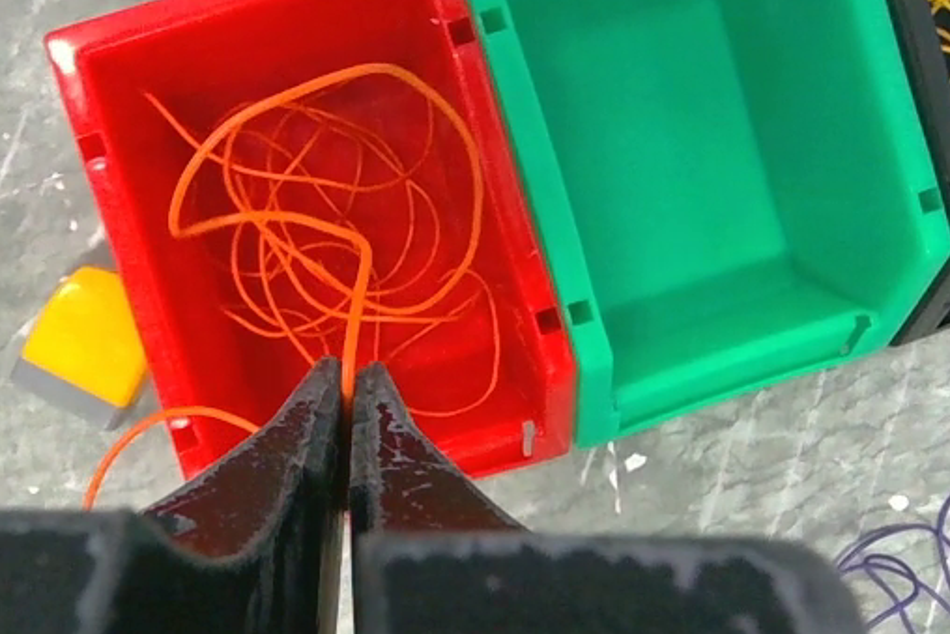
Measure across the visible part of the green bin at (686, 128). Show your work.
Physical span: about 12.0 cm
Edges: (523, 172), (906, 71)
Span in the image = sqrt((906 - 523)^2 + (172 - 71)^2) = 396 px
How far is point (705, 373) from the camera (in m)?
0.28
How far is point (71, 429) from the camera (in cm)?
31.4
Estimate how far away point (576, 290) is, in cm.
23.7
